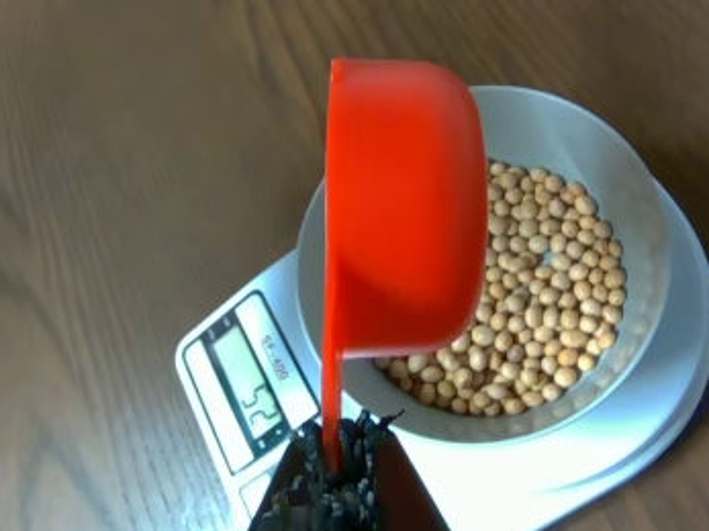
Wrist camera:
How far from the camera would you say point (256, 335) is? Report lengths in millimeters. 307 mm, roughly.
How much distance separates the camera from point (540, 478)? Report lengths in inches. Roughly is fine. Its depth is about 9 in.
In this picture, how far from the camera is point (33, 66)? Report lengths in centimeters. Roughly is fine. 46 cm from the camera.
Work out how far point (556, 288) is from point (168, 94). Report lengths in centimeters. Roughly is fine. About 27 cm, straight-line.
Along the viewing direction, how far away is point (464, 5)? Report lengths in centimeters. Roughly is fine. About 34 cm.
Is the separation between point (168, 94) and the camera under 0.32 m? Nope
